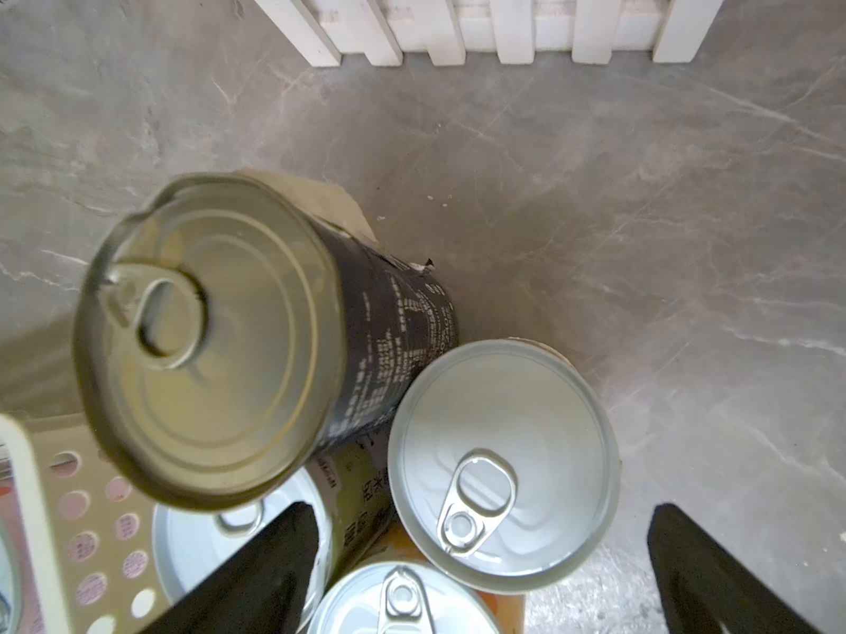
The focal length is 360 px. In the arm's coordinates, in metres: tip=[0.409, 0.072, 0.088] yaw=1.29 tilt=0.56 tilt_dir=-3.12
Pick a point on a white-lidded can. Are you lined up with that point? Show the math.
White-lidded can: at (504, 467)
Going straight down, the gripper lands at: (490, 489)
Error right in the picture ≈ 0.005 m
Error up in the picture ≈ 0.007 m
Picture right, in the arm's axes = (cos(yaw), sin(yaw)) = (cos(1.29), sin(1.29)) = (0.277, 0.961)
Picture up, in the arm's axes = (-sin(yaw), cos(yaw)) = (-0.961, 0.277)
Move = error right × picture right + error up × picture up = 0.005 × (0.277, 0.961) + 0.007 × (-0.961, 0.277) = (-0.005, 0.007) m
New position = tip + move = (0.409, 0.072) + (-0.005, 0.007) = (0.404, 0.079) m
Distance to move = √((-0.005)² + 0.007²) = 0.009 m
Lined up (within 0.02 m)? 0.009 < 0.02, so yes
